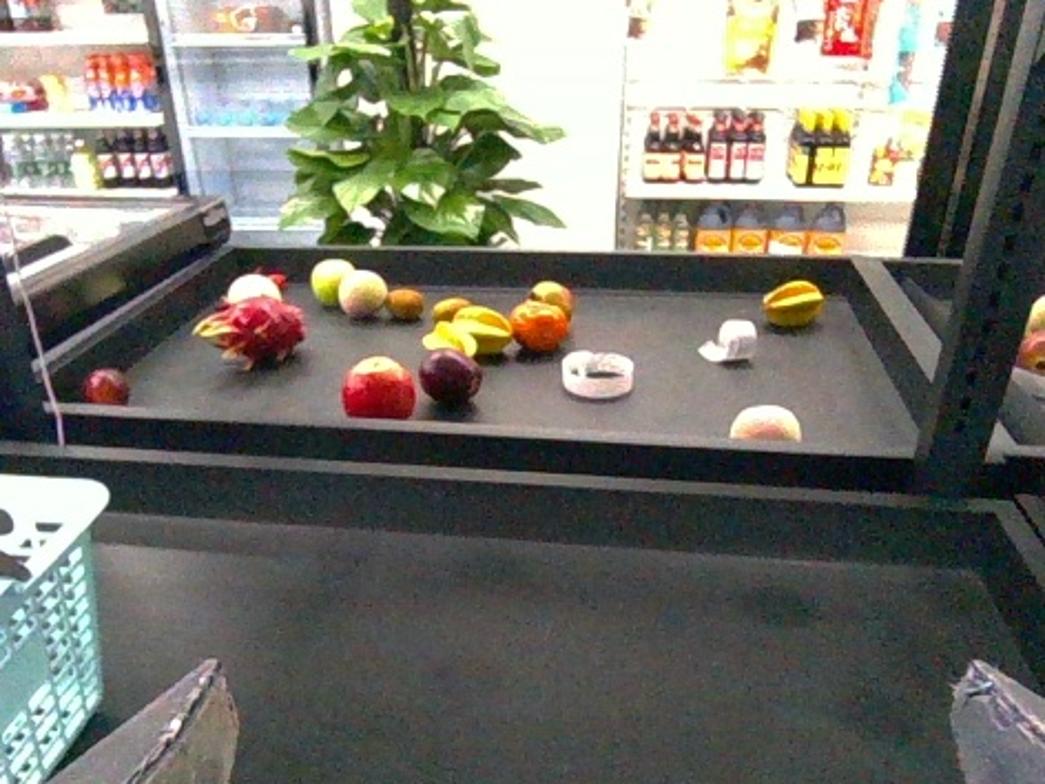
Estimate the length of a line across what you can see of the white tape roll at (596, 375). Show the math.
Physical span ≈ 9.3 cm
Opposite edges: (564, 372), (632, 379)
Span in pixels = √((632 − 564)² + (379 − 372)²) = 68 px
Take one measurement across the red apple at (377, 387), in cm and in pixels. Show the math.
Physical span ≈ 8.7 cm
Opposite edges: (344, 387), (415, 387)
Span in pixels = 415 − 344 = 71 px
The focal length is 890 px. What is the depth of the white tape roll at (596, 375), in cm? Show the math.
Depth = focal length × physical span / span in pixels = 890 × 9.3 / 68 = 121.7 cm
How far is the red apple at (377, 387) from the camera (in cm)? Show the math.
Depth = focal length × physical span / span in pixels = 890 × 8.7 / 71 = 109.1 cm
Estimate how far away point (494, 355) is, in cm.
130.7
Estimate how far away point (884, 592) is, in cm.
81.1
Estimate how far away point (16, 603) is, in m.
0.55
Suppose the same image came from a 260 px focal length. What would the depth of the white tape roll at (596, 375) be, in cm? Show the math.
Depth = focal length × physical span / span in pixels = 260 × 9.3 / 68 = 35.6 cm
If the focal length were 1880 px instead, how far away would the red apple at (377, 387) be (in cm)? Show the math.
Depth = focal length × physical span / span in pixels = 1880 × 8.7 / 71 = 230.4 cm
